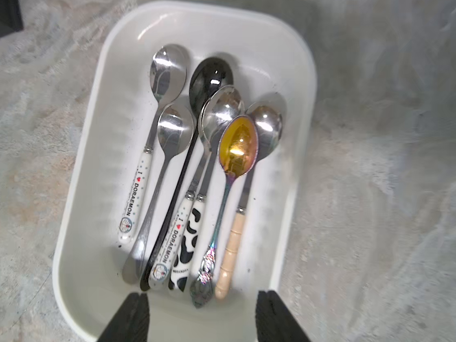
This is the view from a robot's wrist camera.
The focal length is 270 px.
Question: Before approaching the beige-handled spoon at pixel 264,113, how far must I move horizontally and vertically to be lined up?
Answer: right: 5.8 cm; up: 1.1 cm

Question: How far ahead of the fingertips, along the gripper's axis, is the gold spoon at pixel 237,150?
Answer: 13.3 cm

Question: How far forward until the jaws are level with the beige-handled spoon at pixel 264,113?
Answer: 15.7 cm

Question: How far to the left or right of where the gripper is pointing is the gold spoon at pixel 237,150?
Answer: right: 3.3 cm

